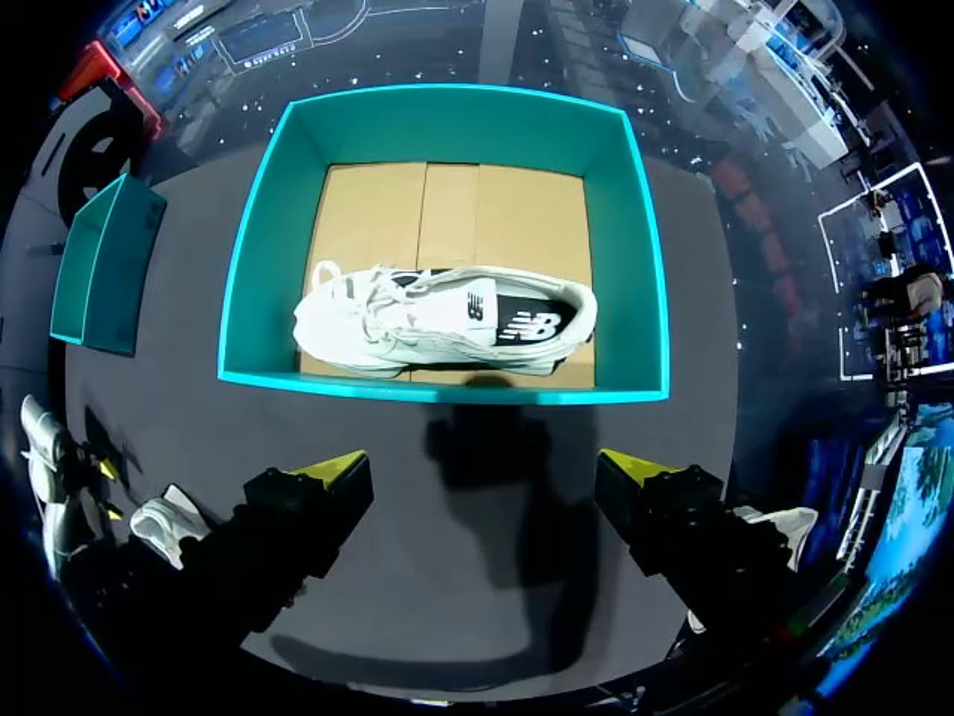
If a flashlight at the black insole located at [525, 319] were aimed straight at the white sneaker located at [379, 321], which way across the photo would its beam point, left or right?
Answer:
left
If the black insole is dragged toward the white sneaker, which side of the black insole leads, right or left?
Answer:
left
